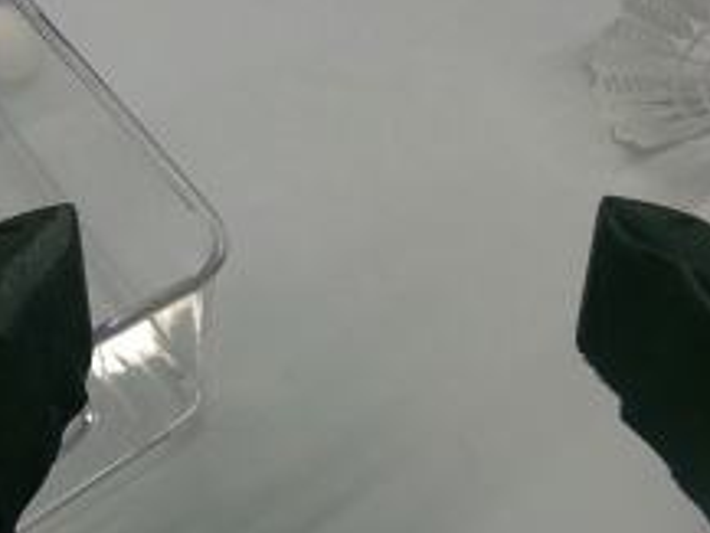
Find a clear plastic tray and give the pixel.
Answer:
(158, 178)

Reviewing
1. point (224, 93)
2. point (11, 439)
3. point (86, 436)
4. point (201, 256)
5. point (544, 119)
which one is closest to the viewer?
point (11, 439)

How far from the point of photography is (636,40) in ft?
0.95

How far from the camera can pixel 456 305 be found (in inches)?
8.87

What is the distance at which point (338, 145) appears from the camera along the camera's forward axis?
25.3 centimetres

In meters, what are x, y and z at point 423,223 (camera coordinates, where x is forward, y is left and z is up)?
(0.240, -0.022, 0.014)

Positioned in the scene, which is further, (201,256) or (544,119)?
(544,119)

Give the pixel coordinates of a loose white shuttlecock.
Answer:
(695, 53)

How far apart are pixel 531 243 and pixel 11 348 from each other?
0.641ft

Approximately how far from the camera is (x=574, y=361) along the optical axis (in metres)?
0.22

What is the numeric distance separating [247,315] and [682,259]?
0.14 metres

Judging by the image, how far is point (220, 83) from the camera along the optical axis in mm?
258

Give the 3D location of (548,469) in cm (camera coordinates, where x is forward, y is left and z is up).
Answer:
(20.2, -5.3, -5.6)

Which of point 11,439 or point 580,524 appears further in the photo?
point 580,524

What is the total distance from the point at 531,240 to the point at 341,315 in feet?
0.24

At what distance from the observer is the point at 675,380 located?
0.09 metres

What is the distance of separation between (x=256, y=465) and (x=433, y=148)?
132mm

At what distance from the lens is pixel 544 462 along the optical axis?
203mm

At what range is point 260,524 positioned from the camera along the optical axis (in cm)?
17.8
